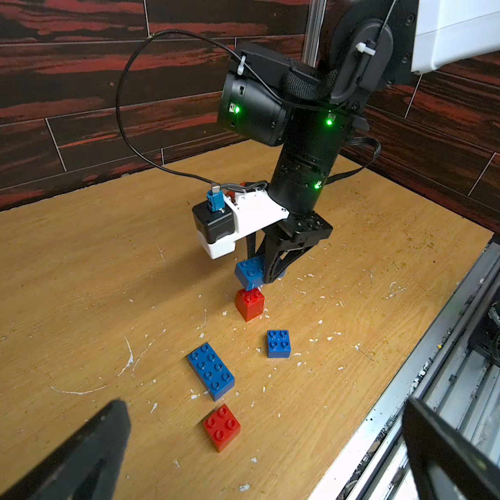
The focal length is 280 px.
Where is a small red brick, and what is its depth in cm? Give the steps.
Pixel: (249, 304)
Opposite edges: (242, 289), (259, 316)
Apparent size = sqrt((259 - 242)**2 + (316 - 289)**2) = 32 px
Actual size ~ 5.2 cm
Depth = focal length * actual size / apparent size = 280 * 5.2 / 32 = 45.5 cm
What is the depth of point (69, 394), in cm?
34.1
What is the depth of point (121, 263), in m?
0.491
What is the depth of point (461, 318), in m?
0.489
